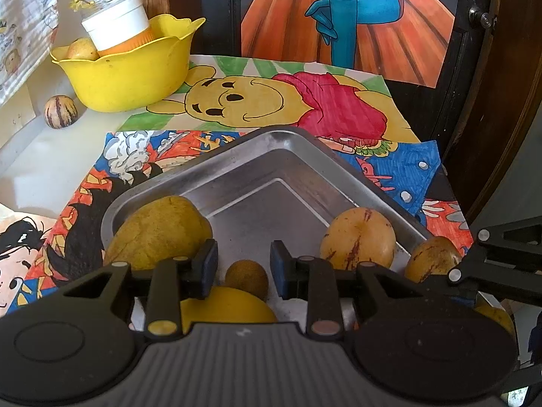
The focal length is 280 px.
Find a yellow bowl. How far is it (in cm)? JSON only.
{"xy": [134, 79], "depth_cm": 29.6}
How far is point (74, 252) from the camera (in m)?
0.189
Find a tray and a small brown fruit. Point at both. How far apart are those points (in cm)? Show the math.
Tray: at (274, 184), depth ≈ 23.6 cm
Small brown fruit: at (246, 275), depth ≈ 15.7 cm
Gap in the image plane ≈ 5.8 cm
Depth gap = 23.6 - 15.7 = 7.9 cm
Distance = √(gap in the image plane² + depth gap²) = √(5.8² + 7.9²) = 9.8 cm
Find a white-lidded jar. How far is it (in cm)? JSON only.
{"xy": [117, 26], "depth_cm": 27.2}
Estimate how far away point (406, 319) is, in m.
0.056
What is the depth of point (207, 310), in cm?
11.3
